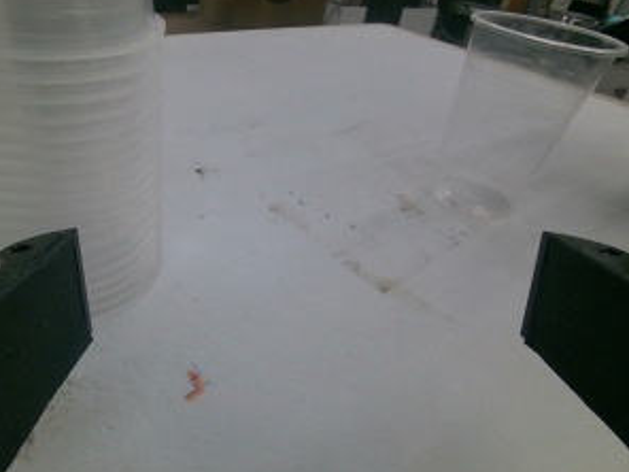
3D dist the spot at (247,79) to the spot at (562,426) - 33.3cm
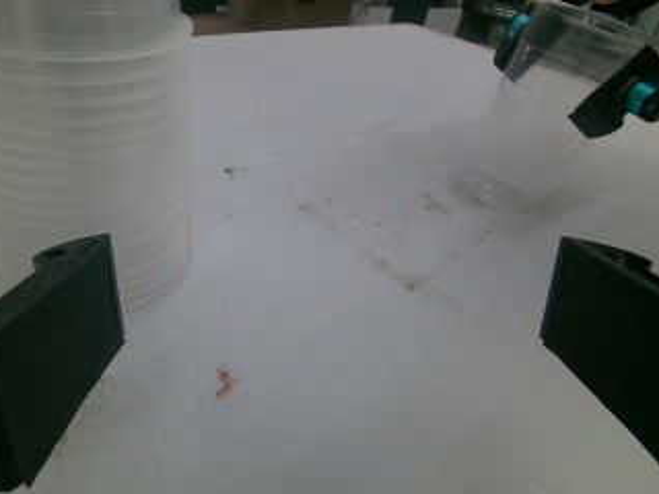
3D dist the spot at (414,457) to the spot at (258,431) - 4.7cm
